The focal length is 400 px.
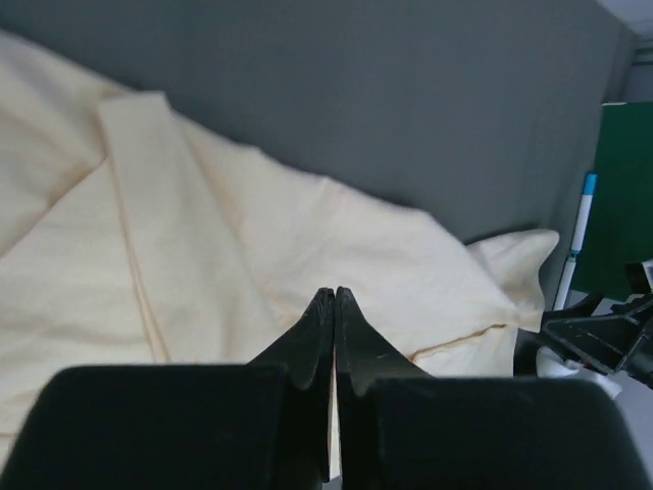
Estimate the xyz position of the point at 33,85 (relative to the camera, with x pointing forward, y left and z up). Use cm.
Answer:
(15.2, 11.5, 6.2)

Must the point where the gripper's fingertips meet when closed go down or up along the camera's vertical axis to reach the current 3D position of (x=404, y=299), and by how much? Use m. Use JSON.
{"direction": "down", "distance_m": 0.027}

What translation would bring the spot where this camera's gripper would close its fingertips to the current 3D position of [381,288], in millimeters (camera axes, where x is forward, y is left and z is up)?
(170, -38, -15)

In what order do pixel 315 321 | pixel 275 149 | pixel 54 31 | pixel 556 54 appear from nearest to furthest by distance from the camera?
1. pixel 315 321
2. pixel 54 31
3. pixel 275 149
4. pixel 556 54

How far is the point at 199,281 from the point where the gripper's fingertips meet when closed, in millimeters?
93

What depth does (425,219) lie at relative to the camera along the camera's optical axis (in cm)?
31.6

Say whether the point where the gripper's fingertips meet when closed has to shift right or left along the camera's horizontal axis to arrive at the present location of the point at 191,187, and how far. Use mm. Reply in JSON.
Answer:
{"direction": "left", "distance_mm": 70}

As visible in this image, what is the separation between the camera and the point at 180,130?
0.619ft

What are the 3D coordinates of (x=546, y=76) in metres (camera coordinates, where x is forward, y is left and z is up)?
(0.421, -0.229, 0.181)

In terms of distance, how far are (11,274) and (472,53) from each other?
0.346m

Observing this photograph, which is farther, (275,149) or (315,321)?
(275,149)

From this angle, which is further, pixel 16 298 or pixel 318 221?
pixel 318 221

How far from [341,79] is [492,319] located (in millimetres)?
344

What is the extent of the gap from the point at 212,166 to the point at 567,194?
512 mm

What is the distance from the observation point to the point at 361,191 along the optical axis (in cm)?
28.7

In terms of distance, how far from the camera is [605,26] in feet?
1.596

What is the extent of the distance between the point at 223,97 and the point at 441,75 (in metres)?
0.186

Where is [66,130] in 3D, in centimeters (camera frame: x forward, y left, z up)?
(16.1, 10.8, 4.7)

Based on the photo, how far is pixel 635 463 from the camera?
0.030 meters

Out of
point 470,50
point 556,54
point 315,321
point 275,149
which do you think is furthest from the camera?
point 556,54

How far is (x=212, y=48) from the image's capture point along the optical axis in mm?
197

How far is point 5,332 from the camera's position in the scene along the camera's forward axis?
164mm

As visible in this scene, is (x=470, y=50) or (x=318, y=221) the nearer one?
(x=318, y=221)

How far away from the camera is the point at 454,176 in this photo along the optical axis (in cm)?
35.6

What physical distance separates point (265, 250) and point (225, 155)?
59 millimetres

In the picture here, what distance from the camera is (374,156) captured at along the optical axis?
28.7 cm

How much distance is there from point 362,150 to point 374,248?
71 millimetres
